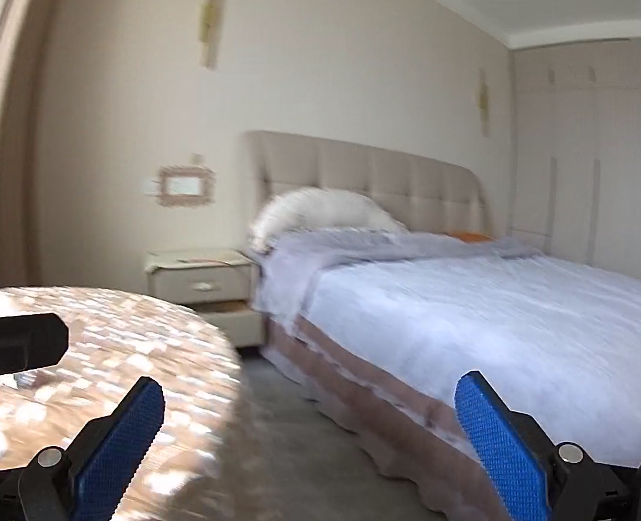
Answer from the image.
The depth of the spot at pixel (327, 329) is 1.10 m.
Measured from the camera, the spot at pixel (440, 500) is 0.68 m away.
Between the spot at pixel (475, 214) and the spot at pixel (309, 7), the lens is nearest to the spot at pixel (309, 7).
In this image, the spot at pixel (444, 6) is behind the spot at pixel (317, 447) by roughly 1.35 m.
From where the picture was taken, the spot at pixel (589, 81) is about 2.21 m away.
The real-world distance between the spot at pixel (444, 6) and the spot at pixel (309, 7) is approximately 1.35 m.
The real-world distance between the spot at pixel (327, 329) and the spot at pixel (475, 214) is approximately 1.96 m.
